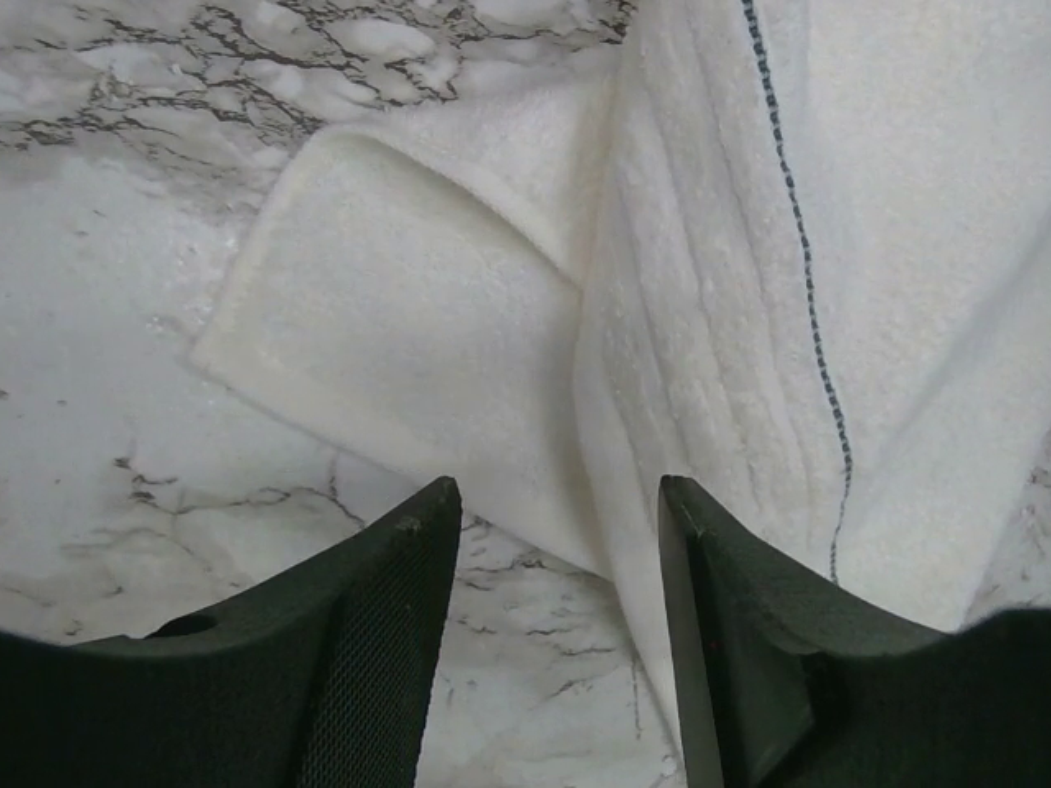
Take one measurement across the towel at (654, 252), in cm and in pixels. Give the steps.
Real size ≈ 24.5 cm
Endpoints: (363, 120), (1043, 429)
Apparent size = √((1043 − 363)² + (429 − 120)²) = 747 px
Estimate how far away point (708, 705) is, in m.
0.094
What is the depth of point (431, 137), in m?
0.198
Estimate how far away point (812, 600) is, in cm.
8.3
